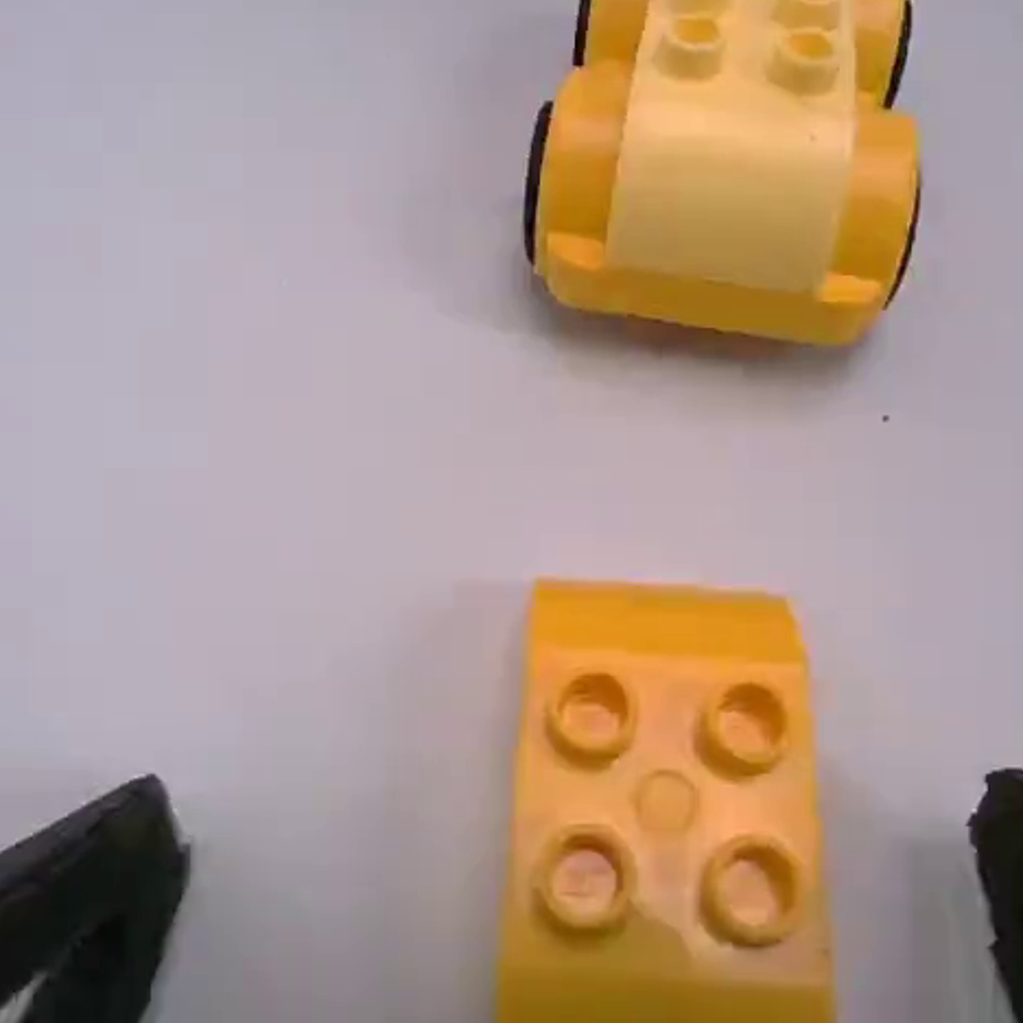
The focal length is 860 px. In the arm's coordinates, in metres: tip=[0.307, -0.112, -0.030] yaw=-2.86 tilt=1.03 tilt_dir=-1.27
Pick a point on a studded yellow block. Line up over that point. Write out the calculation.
Studded yellow block: pixel (667, 906)
Going straight down, the gripper lands at: (580, 820)
Gap right in the image ≈ 0.008 m
Gap up in the image ≈ -0.011 m
Image right, in the arm's axes = (cos(yaw), sin(yaw)) = (cos(-2.86), sin(-2.86)) = (-0.961, -0.278)
Image up, in the arm's axes = (-sin(yaw), cos(yaw)) = (0.278, -0.961)
Move = gap right × image right + gap up × image up = 0.008 × (-0.961, -0.278) + (-0.011) × (0.278, -0.961) = (-0.011, 0.008) m
Target = tip + move = (0.307, -0.112) + (-0.011, 0.008) = (0.296, -0.104) m
Distance to move = √((-0.011)² + 0.008²) = 0.014 m
Lined up before moving (within 0.02 m)? 0.014 < 0.02, so yes
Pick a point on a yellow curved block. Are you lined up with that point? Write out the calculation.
Yellow curved block: pixel (724, 173)
Going straight down, the gripper lands at: (580, 820)
Gap right in the image ≈ 0.021 m
Gap up in the image ≈ 0.078 m
Image right, in the arm's axes = (cos(yaw), sin(yaw)) = (cos(-2.86), sin(-2.86)) = (-0.961, -0.278)
Image up, in the arm's axes = (-sin(yaw), cos(yaw)) = (0.278, -0.961)
Move = gap right × image right + gap up × image up = 0.021 × (-0.961, -0.278) + 0.078 × (0.278, -0.961) = (0.002, -0.081) m
Target = tip + move = (0.307, -0.112) + (0.002, -0.081) = (0.309, -0.193) m
Distance to move = √(0.002² + (-0.081)²) = 0.081 m
Lined up (within 0.02 m)? 0.081 ≥ 0.02, so no
